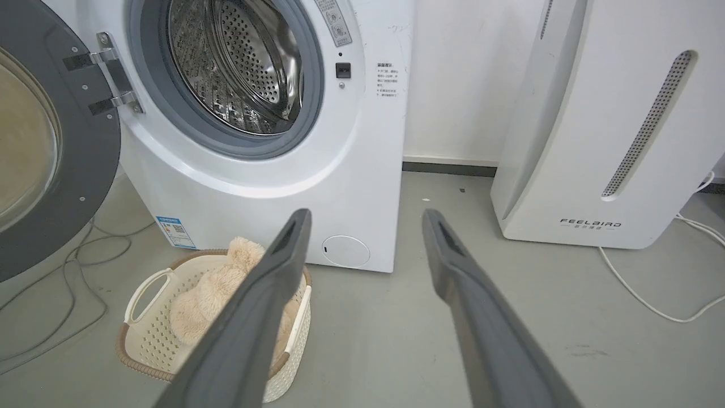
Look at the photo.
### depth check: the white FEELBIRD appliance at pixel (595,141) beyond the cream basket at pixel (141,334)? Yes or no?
yes

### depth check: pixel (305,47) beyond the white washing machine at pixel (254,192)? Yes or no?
no

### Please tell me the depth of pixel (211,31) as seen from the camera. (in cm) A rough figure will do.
Estimated at 62 centimetres.

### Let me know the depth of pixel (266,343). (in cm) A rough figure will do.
Roughly 7 centimetres from the viewpoint.

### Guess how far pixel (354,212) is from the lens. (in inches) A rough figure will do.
That's 22 inches.

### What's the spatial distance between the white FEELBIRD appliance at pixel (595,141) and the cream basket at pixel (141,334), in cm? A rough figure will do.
Straight line: 92 centimetres.

